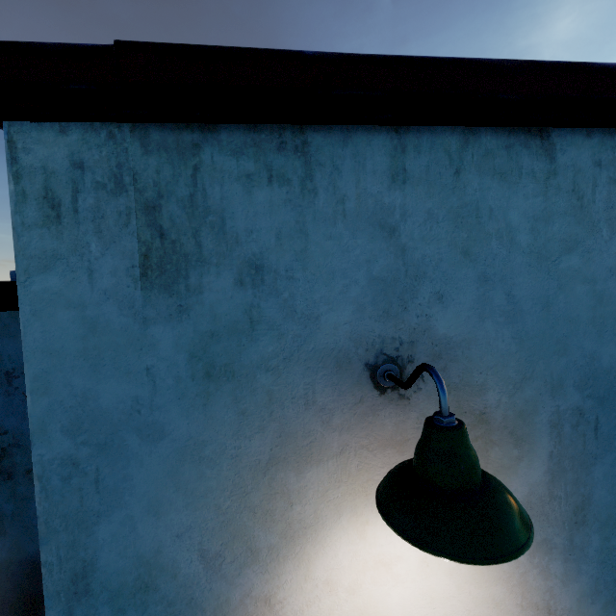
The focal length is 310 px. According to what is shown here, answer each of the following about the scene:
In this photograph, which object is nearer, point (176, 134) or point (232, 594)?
point (176, 134)

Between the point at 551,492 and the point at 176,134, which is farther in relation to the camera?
the point at 551,492

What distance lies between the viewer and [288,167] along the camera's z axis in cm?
142

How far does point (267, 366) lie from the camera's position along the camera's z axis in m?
1.44

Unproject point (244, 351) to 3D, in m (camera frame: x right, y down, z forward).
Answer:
(-0.29, 0.20, 1.43)

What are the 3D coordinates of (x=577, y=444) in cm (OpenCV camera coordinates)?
(144, 72, 164)

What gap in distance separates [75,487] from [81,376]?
498 mm

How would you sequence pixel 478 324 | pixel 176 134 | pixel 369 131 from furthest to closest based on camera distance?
pixel 478 324 > pixel 369 131 > pixel 176 134

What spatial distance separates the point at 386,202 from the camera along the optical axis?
148 centimetres

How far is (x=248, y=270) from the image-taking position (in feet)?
4.66

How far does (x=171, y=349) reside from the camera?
140 cm

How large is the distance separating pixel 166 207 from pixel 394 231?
106 cm

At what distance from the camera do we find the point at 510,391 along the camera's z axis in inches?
62.4

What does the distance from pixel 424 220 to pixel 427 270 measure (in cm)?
24

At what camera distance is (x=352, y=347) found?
4.88 feet

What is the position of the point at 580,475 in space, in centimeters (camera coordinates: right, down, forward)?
(146, 90, 165)

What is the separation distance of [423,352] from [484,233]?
2.20 feet

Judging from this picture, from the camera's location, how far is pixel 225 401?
143 cm

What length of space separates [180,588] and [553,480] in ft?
6.39

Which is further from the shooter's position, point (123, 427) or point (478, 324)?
point (478, 324)

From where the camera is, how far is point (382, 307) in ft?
4.91

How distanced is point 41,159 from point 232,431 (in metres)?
1.44

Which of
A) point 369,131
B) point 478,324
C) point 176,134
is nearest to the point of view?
point 176,134
